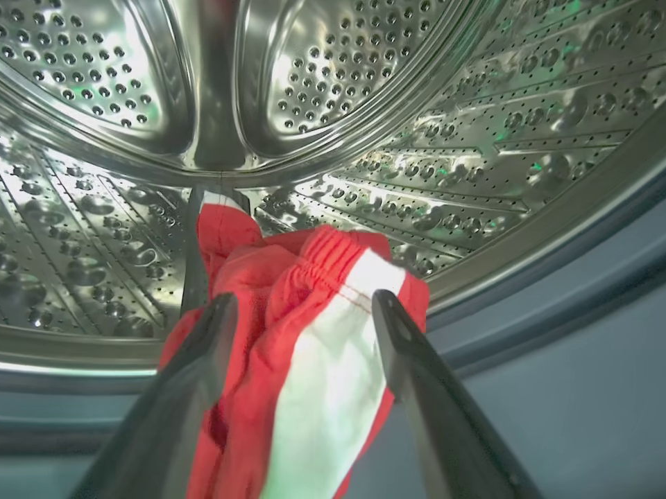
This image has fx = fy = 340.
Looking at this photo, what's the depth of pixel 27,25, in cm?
Around 25.6 centimetres.

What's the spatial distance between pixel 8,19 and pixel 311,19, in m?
Around 0.247 metres.

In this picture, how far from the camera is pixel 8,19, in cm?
Around 25.2 centimetres.

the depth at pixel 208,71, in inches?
Around 12.1 inches.

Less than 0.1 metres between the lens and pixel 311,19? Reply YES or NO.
NO.

